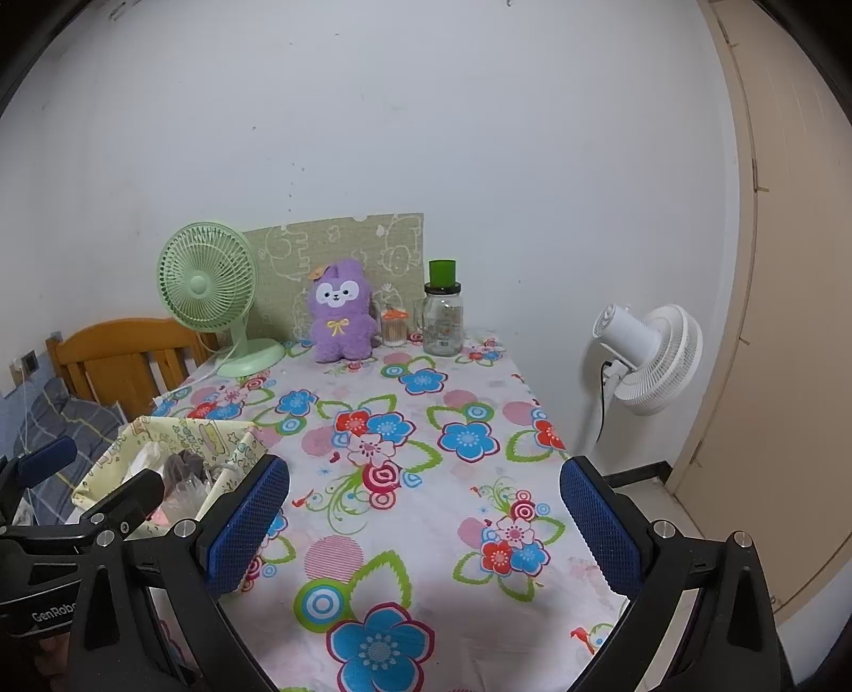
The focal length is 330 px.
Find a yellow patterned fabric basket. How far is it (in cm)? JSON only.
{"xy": [220, 441], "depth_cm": 30.3}
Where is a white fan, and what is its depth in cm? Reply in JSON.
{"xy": [658, 352], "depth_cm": 60.7}
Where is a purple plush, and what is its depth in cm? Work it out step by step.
Location: (338, 296)
Edges: (312, 316), (368, 306)
Size in pixels = sqrt((368 - 312)^2 + (316 - 306)^2) = 57 px
Actual size: about 11.8 cm
Distance from the camera = focal length * actual size / size in pixels = 330 * 11.8 / 57 = 68.3 cm
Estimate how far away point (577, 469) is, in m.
0.096
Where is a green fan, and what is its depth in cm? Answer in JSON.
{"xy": [205, 268], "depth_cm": 46.8}
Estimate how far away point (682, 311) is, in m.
0.576
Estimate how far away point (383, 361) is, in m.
0.645
